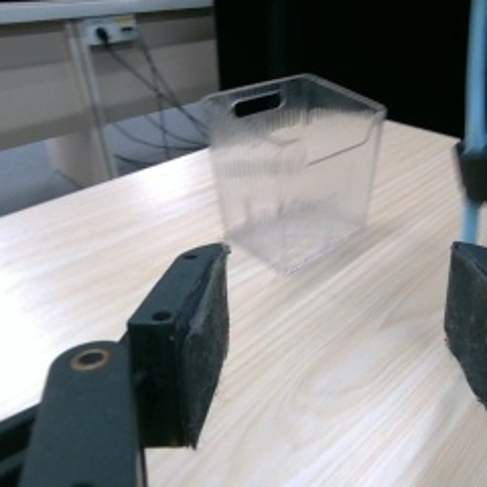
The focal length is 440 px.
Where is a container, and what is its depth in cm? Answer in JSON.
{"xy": [293, 126], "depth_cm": 38.2}
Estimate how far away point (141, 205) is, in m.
0.418
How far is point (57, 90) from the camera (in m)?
1.374
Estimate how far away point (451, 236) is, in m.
0.378
